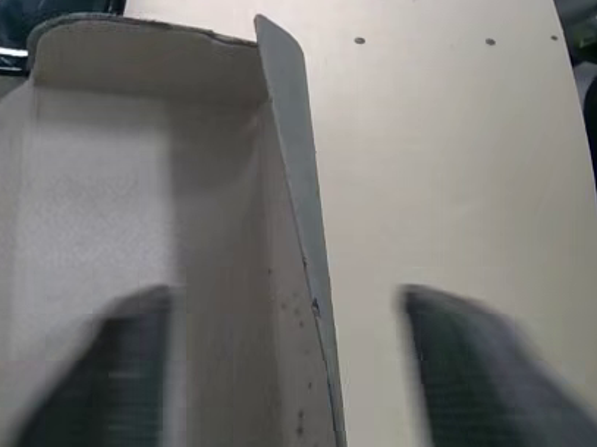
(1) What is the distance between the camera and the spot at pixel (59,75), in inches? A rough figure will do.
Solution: 5 in.
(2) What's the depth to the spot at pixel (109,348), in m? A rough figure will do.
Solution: 0.08 m.
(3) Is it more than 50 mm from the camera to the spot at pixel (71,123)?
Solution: Yes.
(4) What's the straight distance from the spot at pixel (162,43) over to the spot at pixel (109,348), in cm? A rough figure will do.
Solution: 8 cm.
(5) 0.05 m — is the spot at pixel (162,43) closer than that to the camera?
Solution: No.
